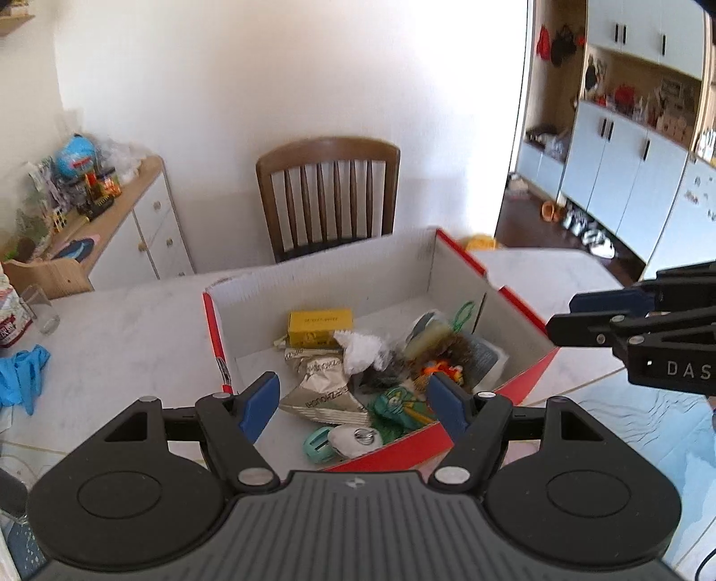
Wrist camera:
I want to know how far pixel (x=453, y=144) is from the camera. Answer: Around 43.2 in
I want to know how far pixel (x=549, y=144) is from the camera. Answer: Around 87.2 in
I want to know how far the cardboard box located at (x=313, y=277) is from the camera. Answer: Around 14.3 in
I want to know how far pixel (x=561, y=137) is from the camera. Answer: Around 82.9 in
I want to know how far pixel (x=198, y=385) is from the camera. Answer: Around 13.9 in
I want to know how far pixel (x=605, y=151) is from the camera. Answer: Around 64.6 in
